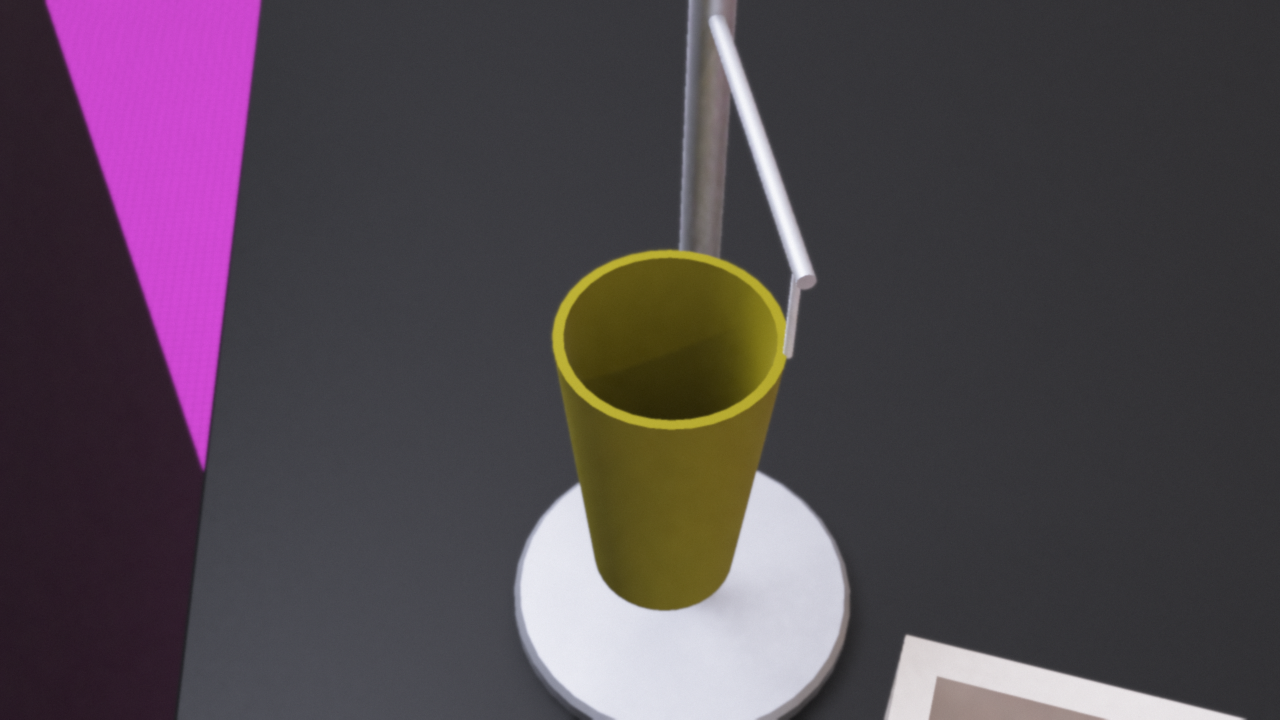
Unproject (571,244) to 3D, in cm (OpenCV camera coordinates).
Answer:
(-3.8, -6.4, 89.9)

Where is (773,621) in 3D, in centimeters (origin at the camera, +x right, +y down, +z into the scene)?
(6.0, 11.7, 73.1)

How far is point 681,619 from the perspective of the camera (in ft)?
2.40

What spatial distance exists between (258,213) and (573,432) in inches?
19.62

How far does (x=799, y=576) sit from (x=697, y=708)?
3.25 inches

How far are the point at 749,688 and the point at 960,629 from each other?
107 millimetres

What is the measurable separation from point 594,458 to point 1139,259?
1.730 feet

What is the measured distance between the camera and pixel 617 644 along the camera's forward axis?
0.72 meters

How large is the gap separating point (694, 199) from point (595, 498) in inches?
4.67

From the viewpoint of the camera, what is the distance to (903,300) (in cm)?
87.4

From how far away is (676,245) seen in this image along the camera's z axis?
0.90 meters

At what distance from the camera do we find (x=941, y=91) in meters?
0.98

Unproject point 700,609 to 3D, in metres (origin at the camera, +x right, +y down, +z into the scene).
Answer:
(0.027, 0.112, 0.734)

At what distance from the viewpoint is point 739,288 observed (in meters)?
0.47

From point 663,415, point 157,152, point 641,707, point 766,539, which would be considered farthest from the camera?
point 157,152

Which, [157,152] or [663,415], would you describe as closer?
[663,415]

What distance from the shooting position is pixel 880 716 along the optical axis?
0.72 m

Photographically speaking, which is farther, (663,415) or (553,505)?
(553,505)

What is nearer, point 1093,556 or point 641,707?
point 641,707

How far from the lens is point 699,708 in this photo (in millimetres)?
703

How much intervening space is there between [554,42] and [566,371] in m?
0.60

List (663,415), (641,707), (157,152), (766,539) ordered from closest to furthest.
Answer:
(663,415) → (641,707) → (766,539) → (157,152)

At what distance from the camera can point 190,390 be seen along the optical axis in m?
2.01
